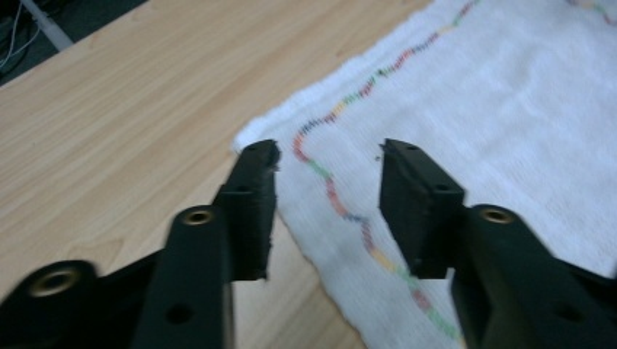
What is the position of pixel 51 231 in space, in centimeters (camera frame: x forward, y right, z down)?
(16.8, -13.8, 3.1)

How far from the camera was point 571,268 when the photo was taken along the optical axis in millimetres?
63

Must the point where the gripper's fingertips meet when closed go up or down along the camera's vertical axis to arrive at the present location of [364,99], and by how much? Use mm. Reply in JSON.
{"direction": "up", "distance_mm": 48}

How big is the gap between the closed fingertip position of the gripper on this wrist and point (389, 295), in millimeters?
62

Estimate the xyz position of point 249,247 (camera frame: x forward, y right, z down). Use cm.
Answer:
(8.3, -1.6, 1.9)

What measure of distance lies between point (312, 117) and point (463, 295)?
0.456 feet

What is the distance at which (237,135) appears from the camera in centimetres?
19.0

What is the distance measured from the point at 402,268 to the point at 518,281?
9.0 centimetres

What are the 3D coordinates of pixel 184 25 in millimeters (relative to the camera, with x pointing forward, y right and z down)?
(254, -101, -121)

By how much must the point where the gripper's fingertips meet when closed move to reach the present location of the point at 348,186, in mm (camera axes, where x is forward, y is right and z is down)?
(54, 11, 4)

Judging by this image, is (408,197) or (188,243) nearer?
(188,243)

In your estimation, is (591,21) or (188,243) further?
(591,21)

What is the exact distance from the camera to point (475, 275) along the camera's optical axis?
0.230 feet

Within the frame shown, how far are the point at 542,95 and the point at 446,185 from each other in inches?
6.08

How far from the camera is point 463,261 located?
0.075 metres

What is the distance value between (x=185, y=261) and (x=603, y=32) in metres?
0.283

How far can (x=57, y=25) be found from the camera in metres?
1.489

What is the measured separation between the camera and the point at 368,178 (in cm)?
16.7

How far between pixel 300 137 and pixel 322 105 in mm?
27

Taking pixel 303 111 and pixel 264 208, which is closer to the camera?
pixel 264 208

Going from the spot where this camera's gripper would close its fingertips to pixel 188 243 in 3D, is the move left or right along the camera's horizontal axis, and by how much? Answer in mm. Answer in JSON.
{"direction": "left", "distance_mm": 35}

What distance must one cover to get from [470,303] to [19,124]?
0.921 feet

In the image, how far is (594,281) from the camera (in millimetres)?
62

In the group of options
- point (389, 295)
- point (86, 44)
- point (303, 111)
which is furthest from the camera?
point (86, 44)

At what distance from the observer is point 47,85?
0.232m

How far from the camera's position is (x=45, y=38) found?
142.4 centimetres

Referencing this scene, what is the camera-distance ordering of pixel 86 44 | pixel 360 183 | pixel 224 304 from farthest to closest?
1. pixel 86 44
2. pixel 360 183
3. pixel 224 304
